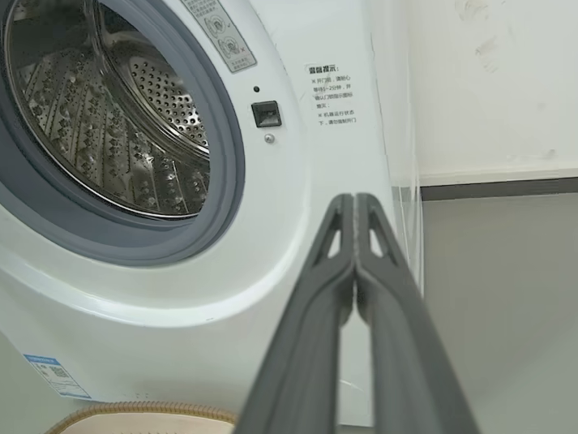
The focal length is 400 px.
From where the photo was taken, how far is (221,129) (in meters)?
0.359

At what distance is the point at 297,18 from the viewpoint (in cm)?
26.7

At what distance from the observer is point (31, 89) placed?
672 millimetres

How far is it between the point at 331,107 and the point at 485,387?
0.509m

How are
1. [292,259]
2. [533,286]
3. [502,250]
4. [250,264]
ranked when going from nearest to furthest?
[292,259] < [250,264] < [533,286] < [502,250]

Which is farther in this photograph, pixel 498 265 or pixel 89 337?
pixel 498 265

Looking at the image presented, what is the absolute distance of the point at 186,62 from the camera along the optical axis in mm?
332

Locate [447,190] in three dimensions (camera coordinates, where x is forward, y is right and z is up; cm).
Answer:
(95.9, 40.1, 6.7)

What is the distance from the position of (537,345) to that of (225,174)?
1.844 ft

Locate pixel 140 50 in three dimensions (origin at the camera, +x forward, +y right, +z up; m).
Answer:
(0.780, -0.283, 0.319)

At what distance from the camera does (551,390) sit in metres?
0.539

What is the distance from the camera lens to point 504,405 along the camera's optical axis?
545 mm

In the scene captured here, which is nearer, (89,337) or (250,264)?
(250,264)

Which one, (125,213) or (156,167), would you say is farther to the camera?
(156,167)

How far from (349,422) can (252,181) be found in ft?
1.235

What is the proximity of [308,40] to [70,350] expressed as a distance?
58.1cm

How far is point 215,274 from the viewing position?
482 mm

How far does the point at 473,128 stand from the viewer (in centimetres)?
86.0

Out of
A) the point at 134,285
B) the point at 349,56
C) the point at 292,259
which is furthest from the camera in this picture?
the point at 134,285

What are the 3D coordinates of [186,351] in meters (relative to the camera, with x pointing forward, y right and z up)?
(0.555, -0.130, -0.174)

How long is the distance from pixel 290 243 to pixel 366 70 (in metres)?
0.197

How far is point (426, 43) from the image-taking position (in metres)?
0.795

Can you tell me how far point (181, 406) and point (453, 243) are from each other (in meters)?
0.612
